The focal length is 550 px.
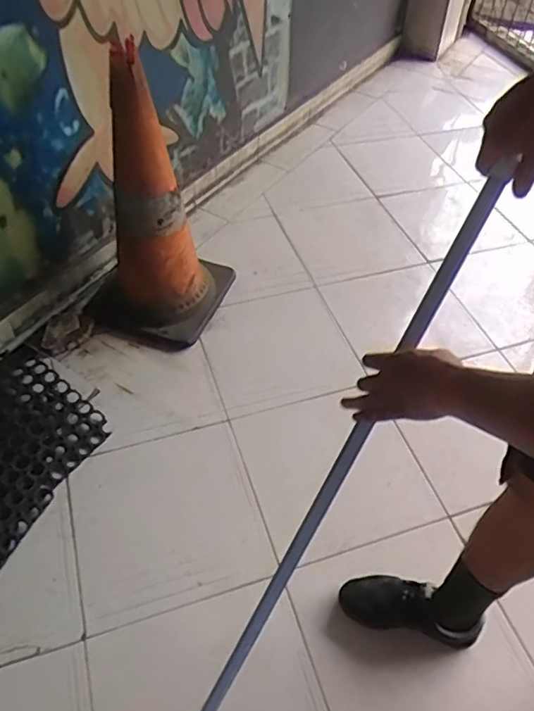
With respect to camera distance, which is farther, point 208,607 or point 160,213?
point 160,213

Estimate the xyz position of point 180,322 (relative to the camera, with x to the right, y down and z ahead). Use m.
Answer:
(-0.256, -0.097, 1.635)

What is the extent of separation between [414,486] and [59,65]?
50.57 inches

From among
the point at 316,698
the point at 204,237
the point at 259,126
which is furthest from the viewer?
the point at 259,126

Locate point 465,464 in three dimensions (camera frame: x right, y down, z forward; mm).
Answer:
(487, 269, 1353)

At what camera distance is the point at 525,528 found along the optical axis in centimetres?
89.9

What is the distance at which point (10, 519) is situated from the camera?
122.4cm

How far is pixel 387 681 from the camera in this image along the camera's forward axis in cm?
105.6

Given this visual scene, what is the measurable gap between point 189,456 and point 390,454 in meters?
0.498

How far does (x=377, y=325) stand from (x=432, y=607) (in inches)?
35.61

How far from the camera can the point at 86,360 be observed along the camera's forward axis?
5.172 feet

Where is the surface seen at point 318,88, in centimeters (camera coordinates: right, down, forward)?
(24.3, -127.3, 262.3)

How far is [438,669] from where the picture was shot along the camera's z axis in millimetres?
1067

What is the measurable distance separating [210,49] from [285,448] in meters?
1.318

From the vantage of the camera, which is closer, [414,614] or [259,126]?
[414,614]

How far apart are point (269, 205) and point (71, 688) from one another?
1.705 metres

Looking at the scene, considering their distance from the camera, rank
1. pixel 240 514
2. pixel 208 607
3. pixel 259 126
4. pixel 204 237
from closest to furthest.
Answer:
pixel 208 607 → pixel 240 514 → pixel 204 237 → pixel 259 126

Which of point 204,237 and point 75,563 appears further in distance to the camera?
point 204,237

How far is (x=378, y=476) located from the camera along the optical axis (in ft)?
4.341

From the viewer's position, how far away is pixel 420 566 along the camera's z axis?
124.3cm

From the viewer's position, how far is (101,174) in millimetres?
1607

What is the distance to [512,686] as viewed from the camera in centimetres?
105.6

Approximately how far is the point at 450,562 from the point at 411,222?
4.289 feet
